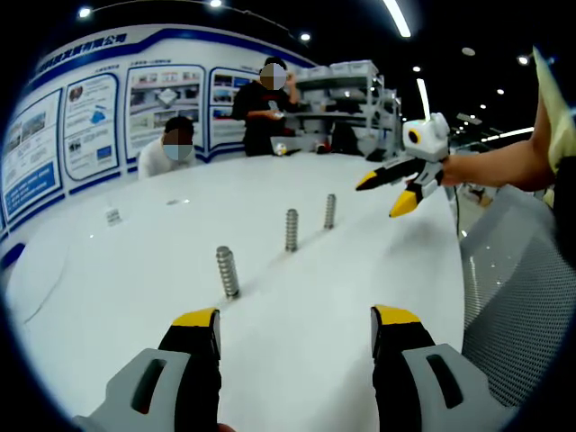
the spot at pixel (x=153, y=90) distance from viewpoint - 1.23 m
depth diff the spot at pixel (x=320, y=77) - the spot at pixel (x=183, y=175) - 1.31 m
farther target (the spot at pixel (x=243, y=276), the spot at pixel (x=367, y=255)) - the spot at pixel (x=367, y=255)
distance from camera to the spot at pixel (x=398, y=105) - 2.37 m
point-to-point distance the spot at pixel (x=320, y=77)–the spot at pixel (x=398, y=105) - 1.39 m
distance from camera to the spot at pixel (x=262, y=350) - 0.13 m
real distance the spot at pixel (x=183, y=175) to the spot at pixel (x=262, y=350) - 0.85 m
line length the spot at pixel (x=153, y=90) to the spot at pixel (x=367, y=255) - 2.31 m
